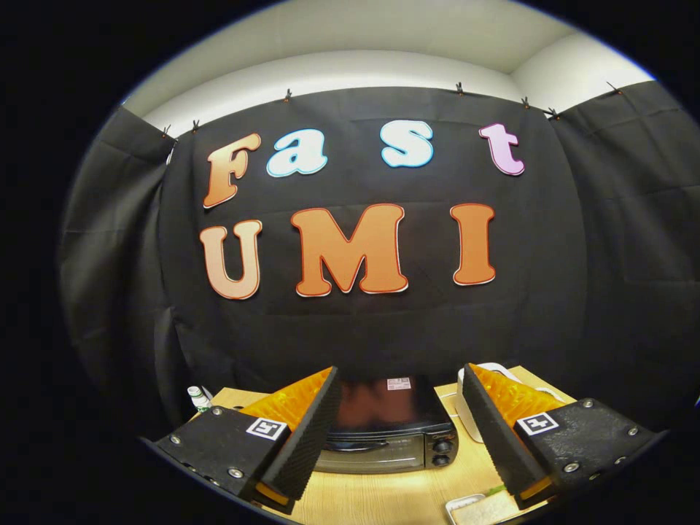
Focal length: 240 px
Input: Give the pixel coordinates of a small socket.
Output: I can't find the small socket in this picture.
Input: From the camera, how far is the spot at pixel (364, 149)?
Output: Depth: 28.9 inches.
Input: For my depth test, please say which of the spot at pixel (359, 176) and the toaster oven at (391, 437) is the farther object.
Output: I'd go with the spot at pixel (359, 176).
